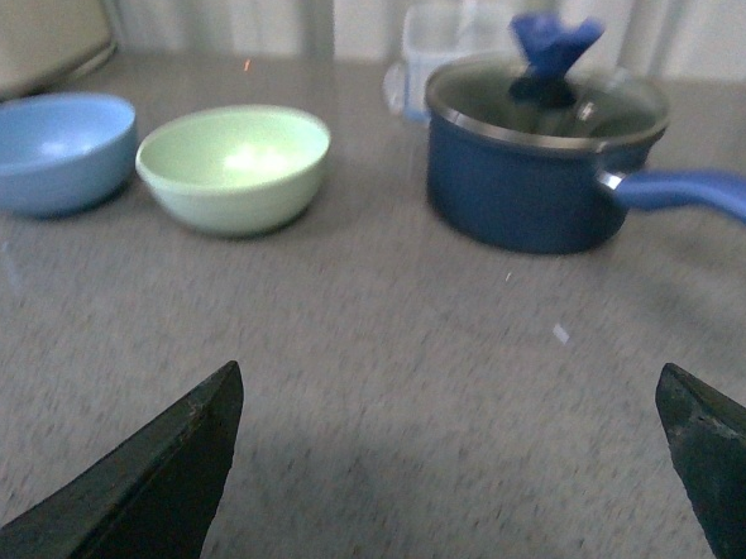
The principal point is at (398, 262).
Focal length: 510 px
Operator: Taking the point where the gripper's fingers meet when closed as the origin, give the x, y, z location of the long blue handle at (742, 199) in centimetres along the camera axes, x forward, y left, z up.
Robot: 14.0, -15.8, 5.3
